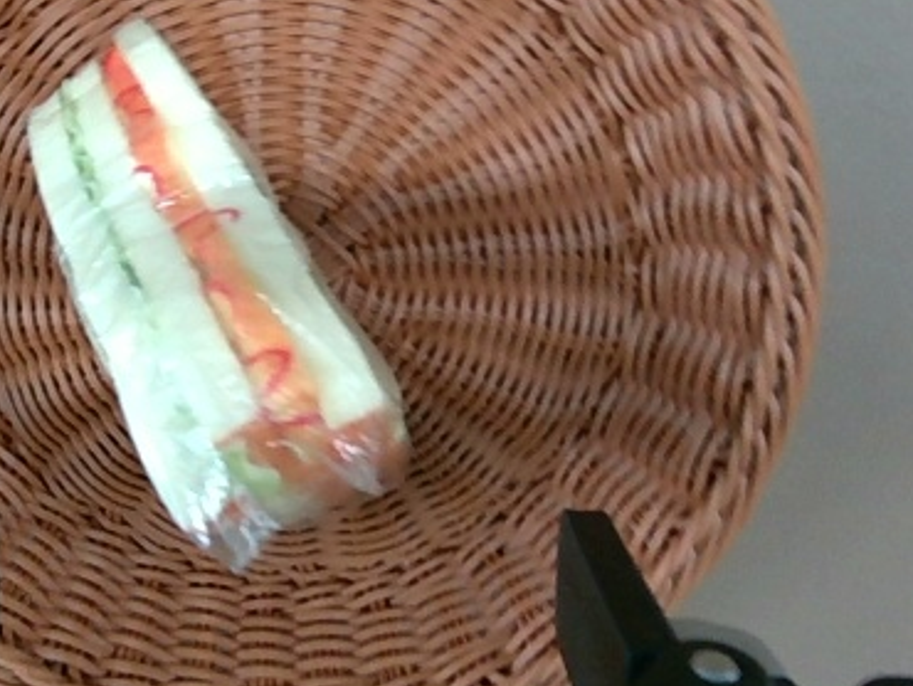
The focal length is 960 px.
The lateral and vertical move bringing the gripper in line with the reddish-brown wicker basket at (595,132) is 8.6 centimeters to the right and 5.6 centimeters up.
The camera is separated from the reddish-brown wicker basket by 28.9 centimeters.
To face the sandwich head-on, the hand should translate 1.9 centimeters to the left and 2.9 centimeters up.
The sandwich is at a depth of 20.6 centimeters.
